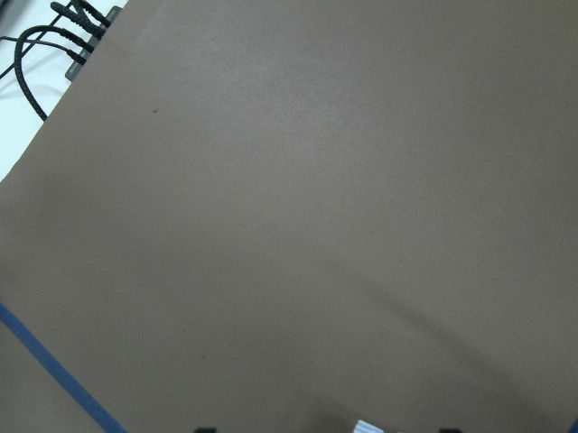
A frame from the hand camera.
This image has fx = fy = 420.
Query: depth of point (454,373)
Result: 225 mm
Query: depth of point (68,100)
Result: 327 mm
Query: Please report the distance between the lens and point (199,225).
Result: 279 mm
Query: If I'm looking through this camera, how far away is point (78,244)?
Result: 300 mm
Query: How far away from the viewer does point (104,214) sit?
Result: 299 mm
